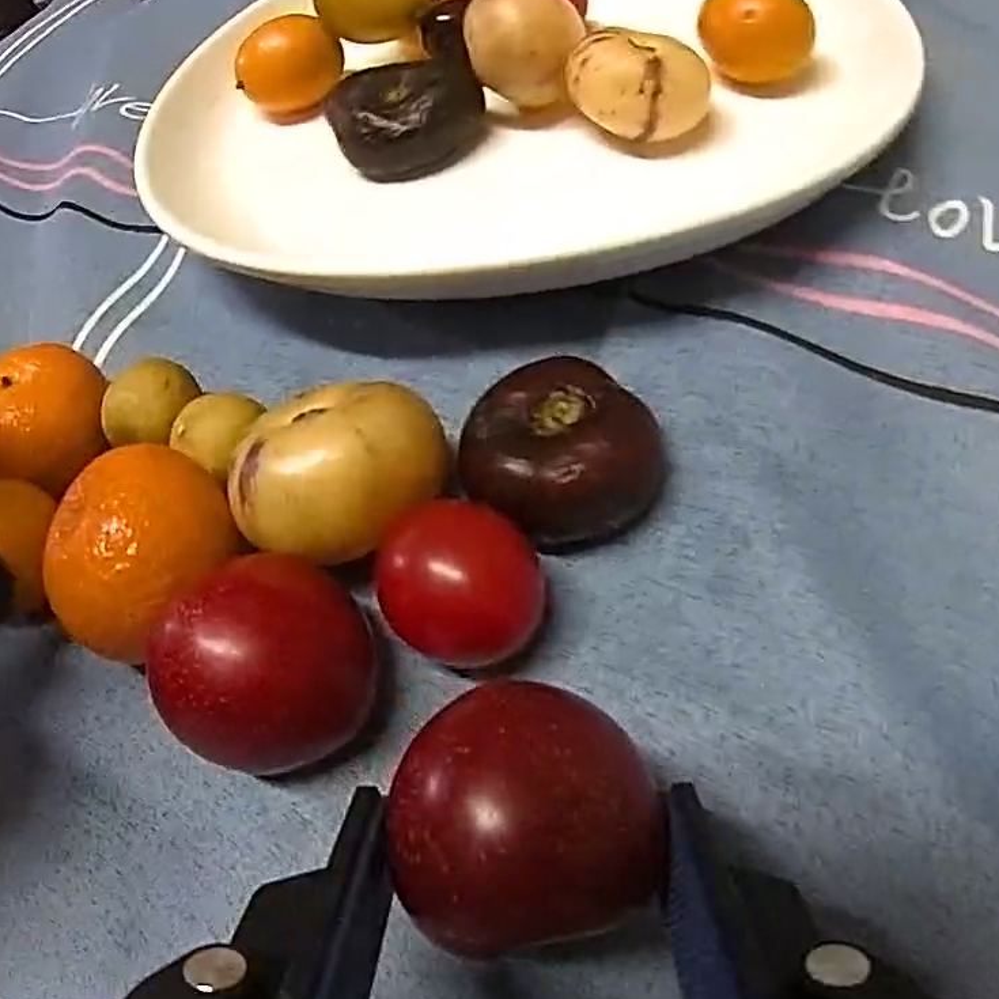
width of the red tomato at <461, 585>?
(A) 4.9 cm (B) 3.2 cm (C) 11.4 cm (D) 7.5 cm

B

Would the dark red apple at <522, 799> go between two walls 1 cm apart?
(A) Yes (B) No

B

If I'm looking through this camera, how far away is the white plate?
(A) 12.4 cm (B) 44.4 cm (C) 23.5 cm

C

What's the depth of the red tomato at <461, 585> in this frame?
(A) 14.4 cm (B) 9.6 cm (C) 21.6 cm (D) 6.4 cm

A

